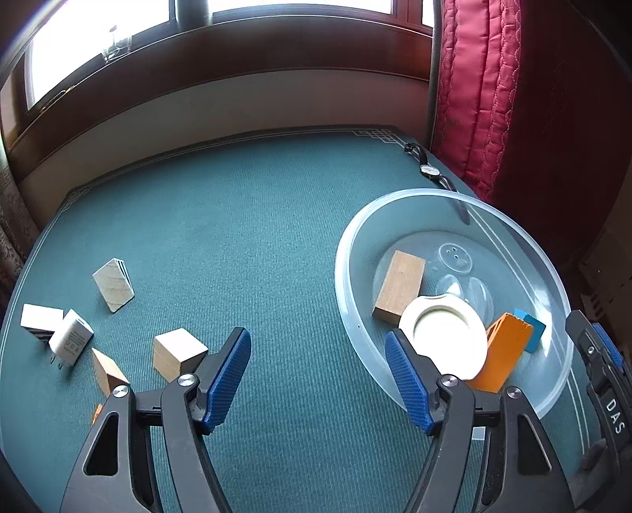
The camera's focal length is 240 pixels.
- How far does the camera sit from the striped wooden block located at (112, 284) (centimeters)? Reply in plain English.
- Looks like 16.4 cm.
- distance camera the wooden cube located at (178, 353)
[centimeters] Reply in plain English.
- 13.2 cm, roughly.
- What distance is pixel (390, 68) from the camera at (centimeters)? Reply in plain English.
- Looks like 33.5 cm.
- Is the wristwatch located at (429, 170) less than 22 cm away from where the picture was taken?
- No.
